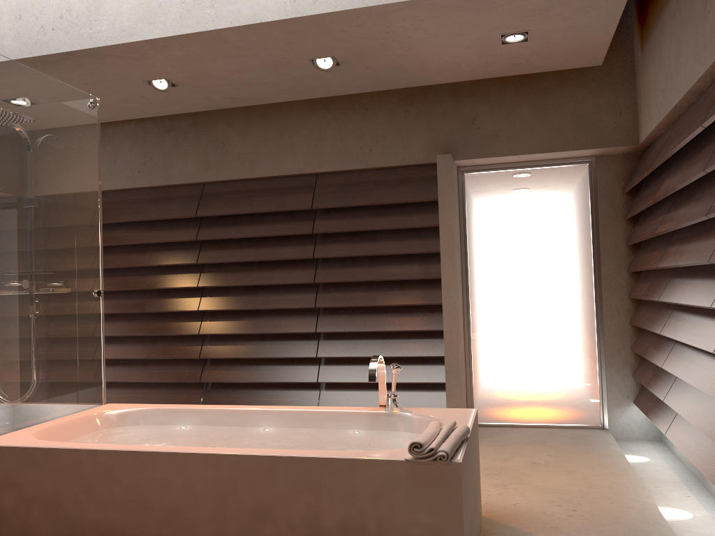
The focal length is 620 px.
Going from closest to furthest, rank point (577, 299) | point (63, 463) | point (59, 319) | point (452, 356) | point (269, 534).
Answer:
point (269, 534)
point (63, 463)
point (59, 319)
point (452, 356)
point (577, 299)

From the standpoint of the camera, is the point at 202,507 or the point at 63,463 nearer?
the point at 202,507

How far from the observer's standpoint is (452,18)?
129 inches

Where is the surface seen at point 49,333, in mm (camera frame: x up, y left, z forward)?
(-322, 1503, 3025)

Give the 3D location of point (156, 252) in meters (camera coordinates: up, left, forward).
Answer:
(0.13, 1.67, 5.13)

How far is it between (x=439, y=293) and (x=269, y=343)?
1395mm

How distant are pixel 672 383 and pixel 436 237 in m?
1.82

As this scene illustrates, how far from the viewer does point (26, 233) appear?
291 cm

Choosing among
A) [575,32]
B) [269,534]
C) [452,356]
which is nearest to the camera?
[269,534]

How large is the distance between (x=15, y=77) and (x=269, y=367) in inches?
108

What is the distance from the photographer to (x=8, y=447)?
8.17ft

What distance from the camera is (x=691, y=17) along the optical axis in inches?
115

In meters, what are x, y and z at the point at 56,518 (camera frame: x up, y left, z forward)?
(-0.98, 1.18, 2.43)

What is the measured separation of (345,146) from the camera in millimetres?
4761

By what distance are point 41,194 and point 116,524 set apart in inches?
63.4

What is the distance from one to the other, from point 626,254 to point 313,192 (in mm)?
2368

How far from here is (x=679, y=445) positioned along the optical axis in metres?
3.21

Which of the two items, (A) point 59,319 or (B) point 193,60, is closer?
(A) point 59,319

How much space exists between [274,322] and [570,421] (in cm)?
234

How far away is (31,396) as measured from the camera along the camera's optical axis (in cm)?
289

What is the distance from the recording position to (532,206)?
184 inches

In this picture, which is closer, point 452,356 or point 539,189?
point 452,356

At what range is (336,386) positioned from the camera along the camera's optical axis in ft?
15.5
